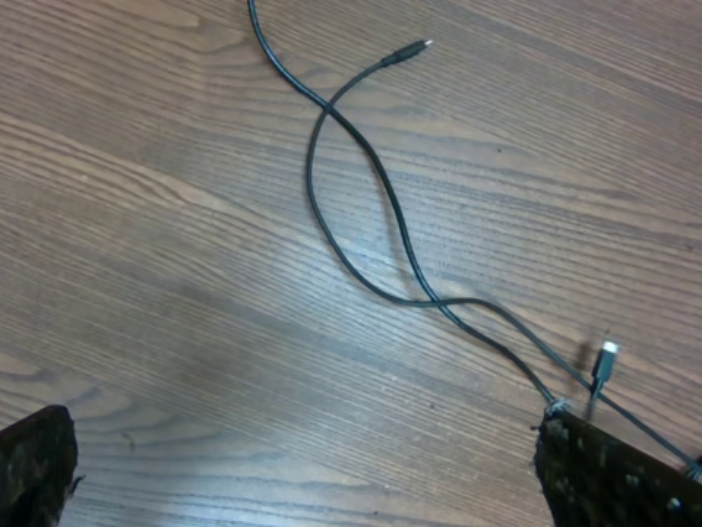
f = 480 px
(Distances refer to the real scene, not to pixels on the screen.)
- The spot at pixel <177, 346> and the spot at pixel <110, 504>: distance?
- About 12.1 centimetres
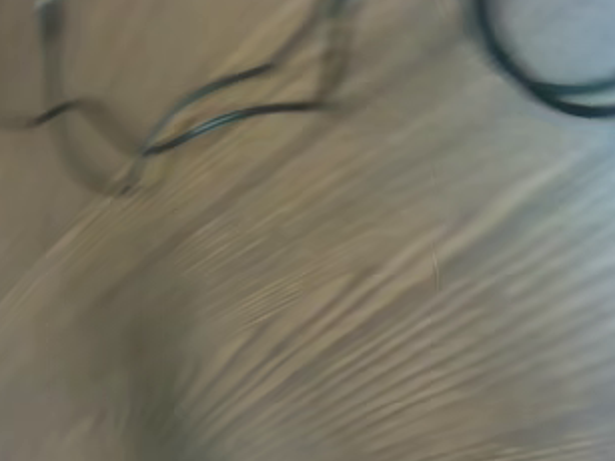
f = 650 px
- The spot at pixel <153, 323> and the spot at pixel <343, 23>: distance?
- About 29.0 centimetres
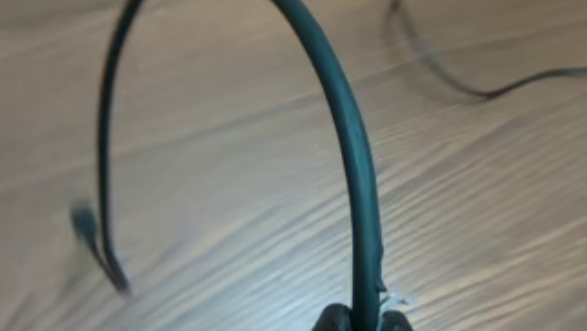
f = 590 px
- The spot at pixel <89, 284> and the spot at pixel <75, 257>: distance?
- About 2.5 centimetres
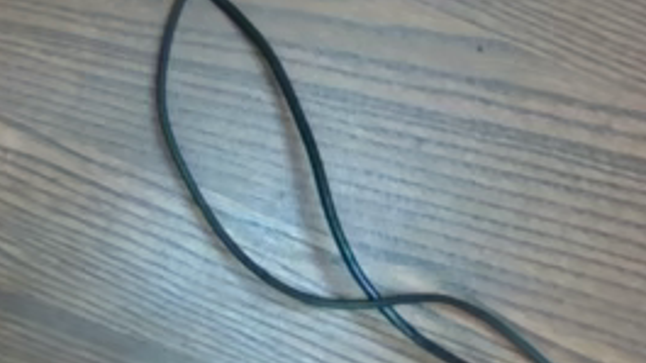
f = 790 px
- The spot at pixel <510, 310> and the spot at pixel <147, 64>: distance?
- About 20.5 centimetres
